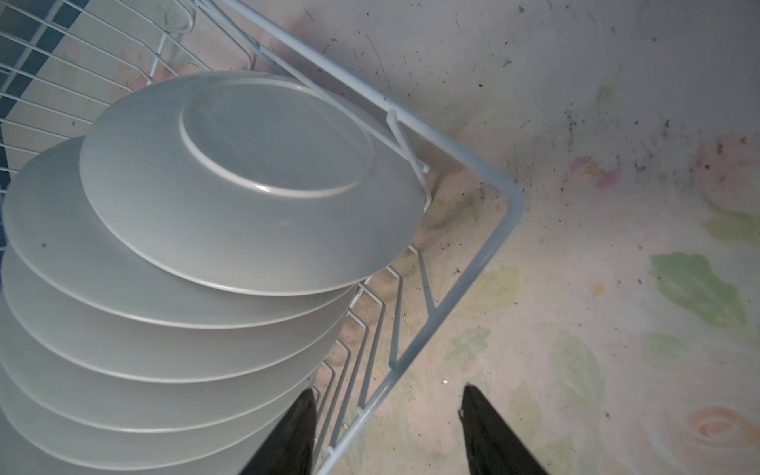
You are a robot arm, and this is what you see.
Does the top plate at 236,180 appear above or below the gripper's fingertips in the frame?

above

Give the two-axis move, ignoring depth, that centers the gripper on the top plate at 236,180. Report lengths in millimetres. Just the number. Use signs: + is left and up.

66, 59

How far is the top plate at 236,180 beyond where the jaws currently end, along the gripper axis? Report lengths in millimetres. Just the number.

59

